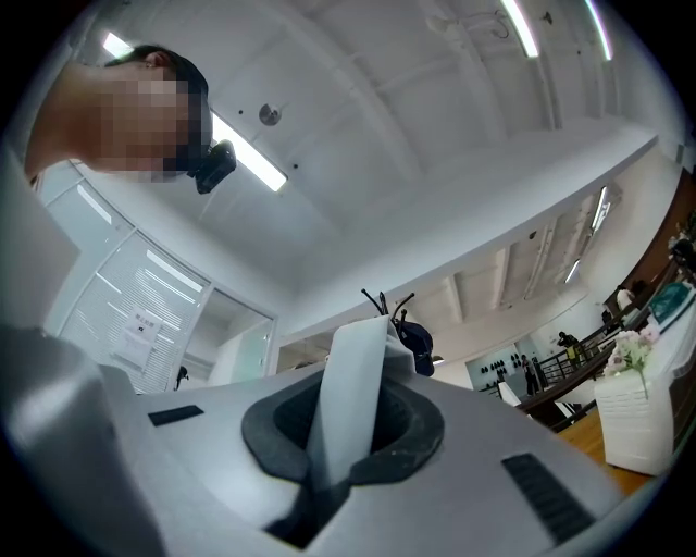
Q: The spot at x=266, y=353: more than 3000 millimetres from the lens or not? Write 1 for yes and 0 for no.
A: 0
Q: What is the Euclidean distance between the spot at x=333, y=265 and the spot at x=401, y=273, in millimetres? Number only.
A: 1105
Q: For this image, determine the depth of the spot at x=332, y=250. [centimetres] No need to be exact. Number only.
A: 257
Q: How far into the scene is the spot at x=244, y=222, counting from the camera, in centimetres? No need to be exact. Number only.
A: 235
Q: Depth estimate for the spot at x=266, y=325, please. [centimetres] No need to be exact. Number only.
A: 207
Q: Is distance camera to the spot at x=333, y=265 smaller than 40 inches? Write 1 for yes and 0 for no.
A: 0
